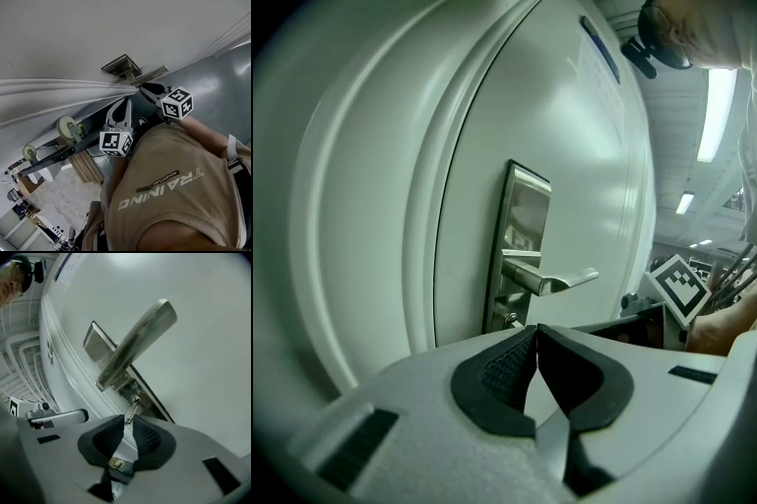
Along the camera's viewing axis, the plate @ x=519, y=241 is 0.176 meters out.
The spot at x=478, y=120 lies at roughly 0.121 meters from the camera.
Measured from the camera, the spot at x=575, y=323 is 0.377 meters away.
In terms of distance to the camera, between the spot at x=614, y=299 and the spot at x=472, y=157 the larger belongs to the spot at x=614, y=299.
